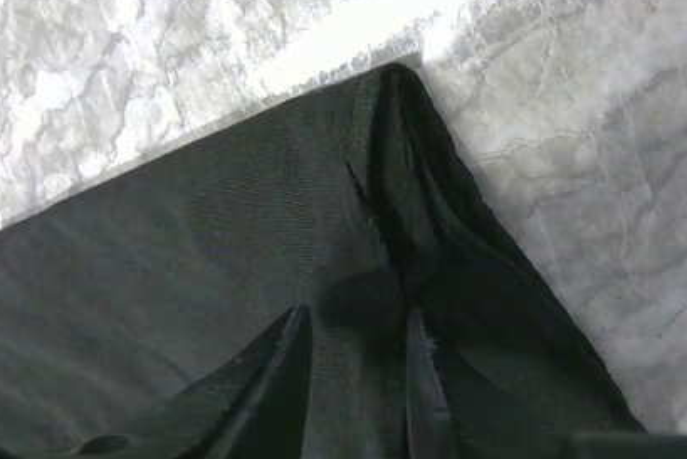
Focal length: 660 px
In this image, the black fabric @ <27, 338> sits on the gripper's left.
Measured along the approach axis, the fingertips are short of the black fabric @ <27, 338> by 4.2 centimeters.
